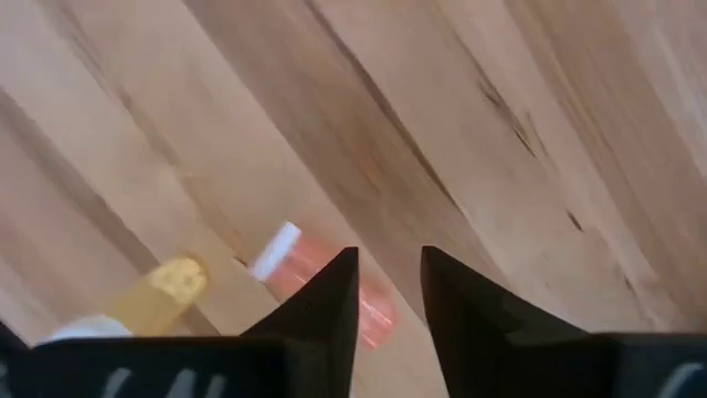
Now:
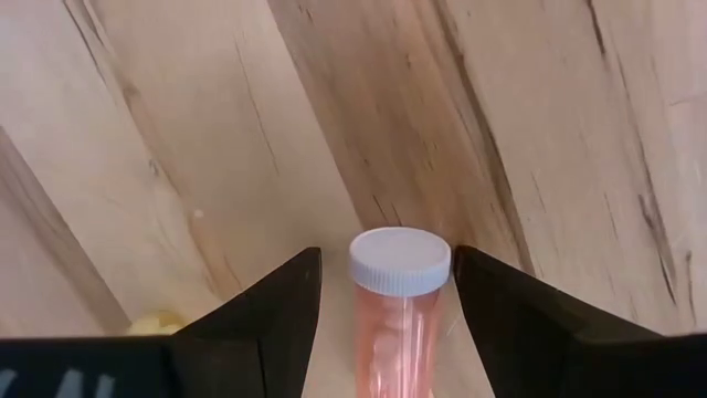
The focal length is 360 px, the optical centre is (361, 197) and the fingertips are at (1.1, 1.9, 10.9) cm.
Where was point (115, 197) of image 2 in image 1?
[133, 177]
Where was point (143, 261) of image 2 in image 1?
[159, 217]
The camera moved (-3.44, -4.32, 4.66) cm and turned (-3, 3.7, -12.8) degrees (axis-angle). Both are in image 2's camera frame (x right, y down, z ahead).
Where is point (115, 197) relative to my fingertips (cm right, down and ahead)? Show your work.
Match in image 1: (133, 177)
Lens distortion: small
With the camera's turn undone = (133, 177) rotated by (3, -3.7, 12.8) degrees = (110, 101)
Shift in y = 101 - 197 = -96 px
Pixels from centre = 101 - 197 = -96 px
Depth = (focal length × move down - pixels from centre × move ahead) / shift = (360 × (-4.32) - (-96) × 4.66) / (-96) = (-1555.2 - (-447.36)) / (-96) = -1107.84 / (-96) = 11.5 cm
Right of the camera = (x - centre x) × depth / focal length = (115 - 361) × 11.5 / 360 = -7.9 cm
Down from the camera = (y - centre y) × depth / focal length = (197 - 197) × 11.5 / 360 = 0.0 cm
Offset = (right, down, depth) - fingertips = (-7.9, 0.0, 11.5) - (1.1, 1.9, 10.9) = (-9.0, -1.9, 0.6) cm
If I closed now, would that point be between the fingertips? no
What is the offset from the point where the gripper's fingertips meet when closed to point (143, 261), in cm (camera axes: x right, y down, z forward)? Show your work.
Match in image 1: (159, 217)
Lens distortion: small
With the camera's turn undone = (159, 217) rotated by (3, -3.7, 12.8) degrees = (130, 149)
Shift in y = 149 - 261 = -112 px
Pixels from centre = 149 - 197 = -48 px
Depth = (focal length × move down - pixels from centre × move ahead) / shift = (360 × (-4.32) - (-48) × 4.66) / (-112) = (-1555.2 - (-223.68)) / (-112) = -1331.52 / (-112) = 11.9 cm
Right of the camera = (x - centre x) × depth / focal length = (143 - 361) × 11.9 / 360 = -7.2 cm
Down from the camera = (y - centre y) × depth / focal length = (261 - 197) × 11.9 / 360 = 2.1 cm
Offset = (right, down, depth) - fingertips = (-7.2, 2.1, 11.9) - (1.1, 1.9, 10.9) = (-8.3, 0.2, 1.0) cm
If I closed now, would that point be between the fingertips? no
